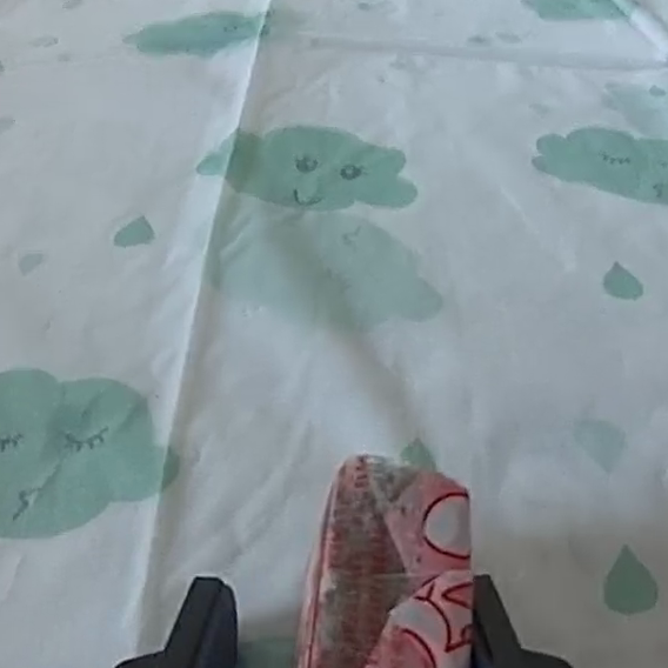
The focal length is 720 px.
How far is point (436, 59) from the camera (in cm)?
26.2
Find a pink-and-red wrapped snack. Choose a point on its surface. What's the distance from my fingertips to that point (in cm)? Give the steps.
Where the fingertips would meet: pixel (343, 605), depth ≈ 12.9 cm
Pink-and-red wrapped snack: pixel (386, 652), depth ≈ 9.4 cm
Ahead = object depth - fingertip depth = 9.4 - 12.9 = -3.5 cm
Right of the fingertips ≈ 0.6 cm
Down from the fingertips ≈ -0.3 cm
Straight-line distance = √(ahead² + right² + down²) = √((-3.5)² + 0.6² + (-0.3)²) = 3.6 cm
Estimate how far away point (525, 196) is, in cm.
20.5
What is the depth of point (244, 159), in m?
0.217
